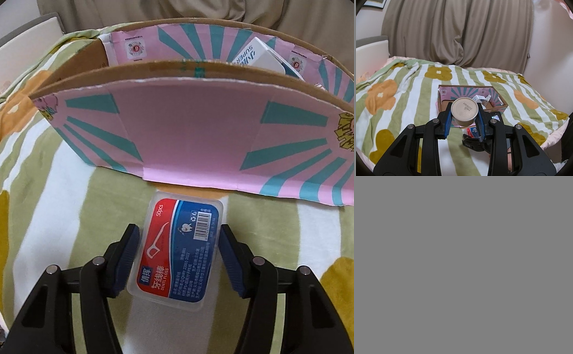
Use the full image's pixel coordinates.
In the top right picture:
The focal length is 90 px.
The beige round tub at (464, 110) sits 0.101 m from the camera.
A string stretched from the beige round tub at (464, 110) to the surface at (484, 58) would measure 1.143 m.
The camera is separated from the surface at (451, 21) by 0.715 m.
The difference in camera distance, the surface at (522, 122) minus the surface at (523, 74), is -0.766 m.
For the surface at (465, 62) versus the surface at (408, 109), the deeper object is the surface at (465, 62).
